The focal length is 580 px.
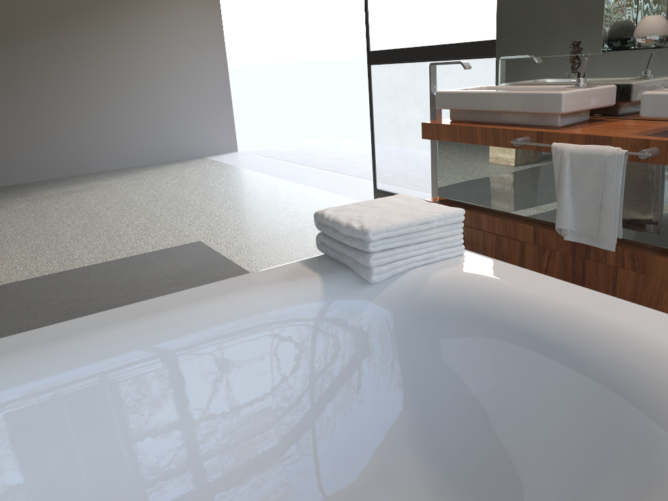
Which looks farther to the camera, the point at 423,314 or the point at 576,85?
the point at 576,85

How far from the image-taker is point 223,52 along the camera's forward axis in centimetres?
719

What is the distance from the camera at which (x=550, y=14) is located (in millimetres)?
2668

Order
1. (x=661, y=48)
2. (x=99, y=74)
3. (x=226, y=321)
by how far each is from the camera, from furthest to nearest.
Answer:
(x=99, y=74) > (x=661, y=48) > (x=226, y=321)

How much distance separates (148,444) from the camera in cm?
123

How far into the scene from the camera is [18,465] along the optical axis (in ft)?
3.68

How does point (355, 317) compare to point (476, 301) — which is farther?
point (355, 317)

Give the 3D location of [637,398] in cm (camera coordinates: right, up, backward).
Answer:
(53, -27, -100)

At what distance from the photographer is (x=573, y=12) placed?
8.43ft

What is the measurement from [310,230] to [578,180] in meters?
1.94

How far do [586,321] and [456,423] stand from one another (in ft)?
1.28

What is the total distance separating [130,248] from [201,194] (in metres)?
1.51

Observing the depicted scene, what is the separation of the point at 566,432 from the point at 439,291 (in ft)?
1.40

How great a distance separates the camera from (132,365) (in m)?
1.24

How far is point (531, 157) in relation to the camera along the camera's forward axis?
2.45 metres

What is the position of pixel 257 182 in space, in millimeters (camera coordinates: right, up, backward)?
(-722, 588, -5448)

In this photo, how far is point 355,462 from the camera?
4.53 ft

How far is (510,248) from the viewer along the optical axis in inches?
102

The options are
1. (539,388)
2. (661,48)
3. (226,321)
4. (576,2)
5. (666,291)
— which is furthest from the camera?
(576,2)

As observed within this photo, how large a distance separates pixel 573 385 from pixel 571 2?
2.05m

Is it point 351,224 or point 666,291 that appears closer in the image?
point 351,224

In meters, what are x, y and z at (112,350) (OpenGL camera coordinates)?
(-0.47, -0.23, -1.23)

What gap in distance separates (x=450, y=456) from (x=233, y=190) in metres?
4.13
